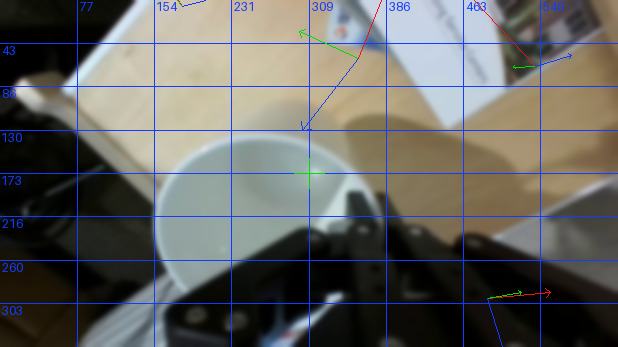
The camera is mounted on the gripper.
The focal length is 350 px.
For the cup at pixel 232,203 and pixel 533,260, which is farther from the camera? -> the cup at pixel 232,203
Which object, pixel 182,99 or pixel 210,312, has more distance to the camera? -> pixel 182,99
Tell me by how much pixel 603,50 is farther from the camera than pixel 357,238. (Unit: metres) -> 0.131 metres
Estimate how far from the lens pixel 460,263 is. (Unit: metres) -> 0.101 metres
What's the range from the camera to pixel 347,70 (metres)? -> 0.273 metres
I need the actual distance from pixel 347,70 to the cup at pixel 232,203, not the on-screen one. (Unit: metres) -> 0.141 metres
